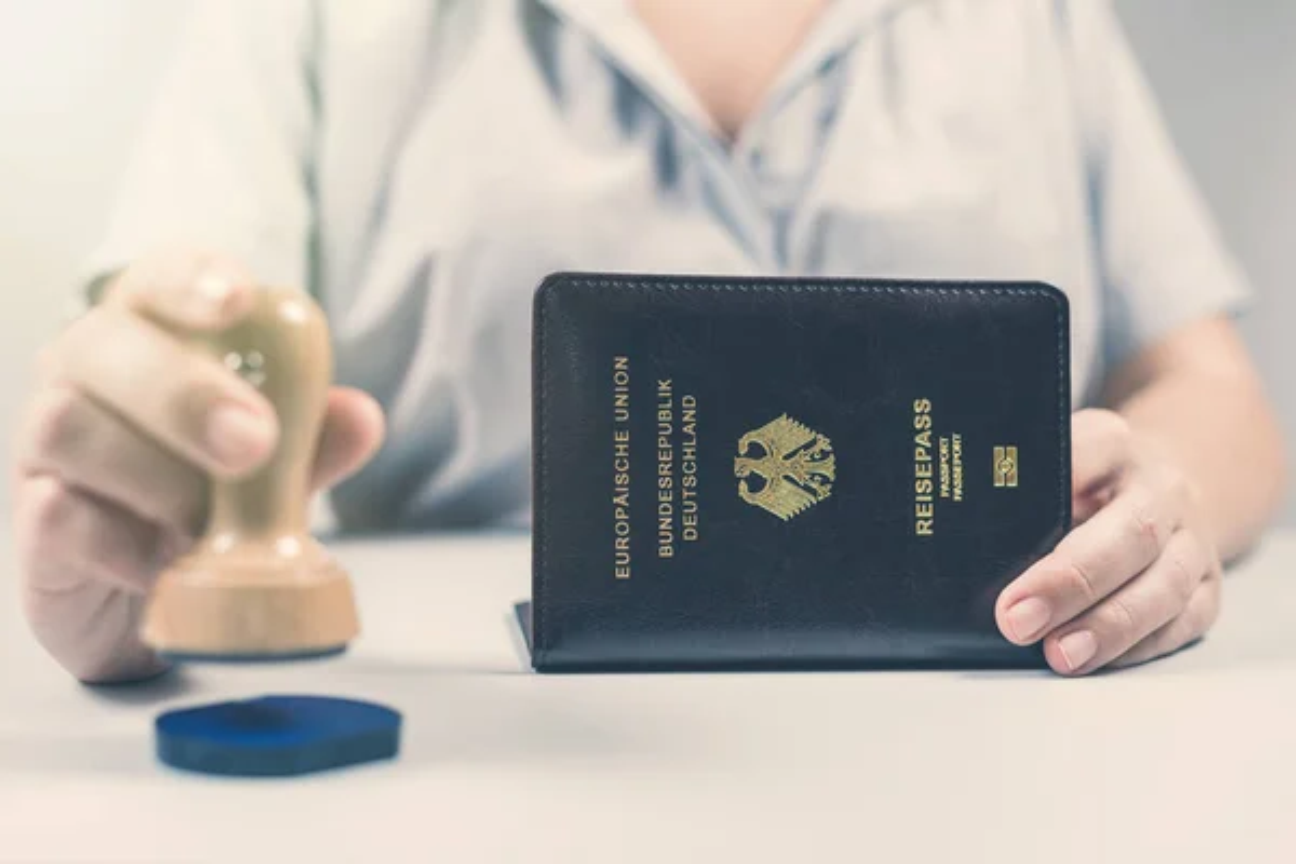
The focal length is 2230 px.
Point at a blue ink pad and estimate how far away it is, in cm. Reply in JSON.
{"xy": [277, 735], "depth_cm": 50.3}
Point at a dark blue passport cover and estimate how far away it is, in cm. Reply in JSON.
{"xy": [789, 471], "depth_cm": 59.5}
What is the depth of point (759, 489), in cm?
59.4
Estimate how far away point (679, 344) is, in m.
0.59
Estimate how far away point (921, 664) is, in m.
0.61
